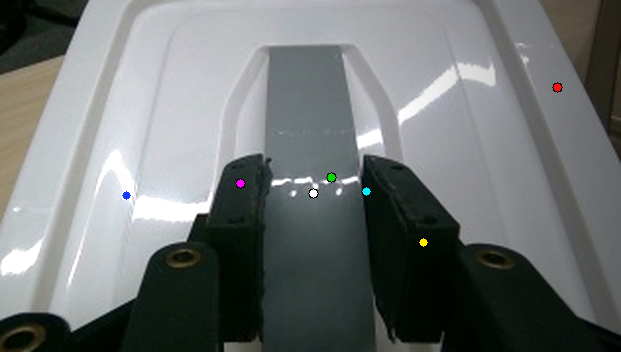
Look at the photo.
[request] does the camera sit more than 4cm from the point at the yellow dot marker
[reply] yes
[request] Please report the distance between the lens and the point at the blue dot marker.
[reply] 15.4cm
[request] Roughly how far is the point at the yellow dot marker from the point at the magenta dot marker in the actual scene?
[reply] 4.0cm
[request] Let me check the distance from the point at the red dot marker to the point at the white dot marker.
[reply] 10.7cm
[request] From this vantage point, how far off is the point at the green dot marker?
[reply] 11.7cm
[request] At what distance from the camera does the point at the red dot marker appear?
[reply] 16.1cm
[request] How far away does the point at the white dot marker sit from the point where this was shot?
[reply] 11.3cm
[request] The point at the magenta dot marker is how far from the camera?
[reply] 9.4cm
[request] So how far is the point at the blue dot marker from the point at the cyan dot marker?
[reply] 9.5cm
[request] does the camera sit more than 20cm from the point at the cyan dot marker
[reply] no
